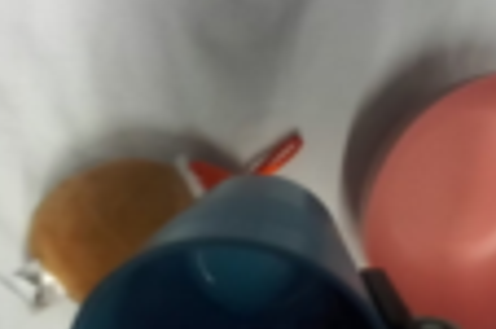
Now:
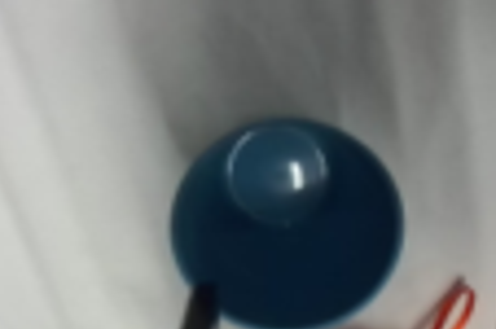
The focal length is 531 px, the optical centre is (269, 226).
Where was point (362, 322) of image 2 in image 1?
[212, 137]
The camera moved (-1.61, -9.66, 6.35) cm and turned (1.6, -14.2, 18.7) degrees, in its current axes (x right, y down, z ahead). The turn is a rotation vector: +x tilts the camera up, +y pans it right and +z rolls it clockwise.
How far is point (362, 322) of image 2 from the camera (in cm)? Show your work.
Same point in image 1: (212, 137)
Lens distortion: small
Without the rotation = (212, 137) rotated by (-1.6, 14.2, -18.7) degrees = (319, 154)
Parallax in y = 154 - 322 = -168 px
Pixels from centre = 154 - 226 = -72 px
Depth = (focal length * move down - pixels from centre * move ahead) / parallax = (531 * (-9.66) - (-72) * 6.35) / (-168) = (-5129.46 - (-457.2)) / (-168) = -4672.26 / (-168) = 27.8 cm
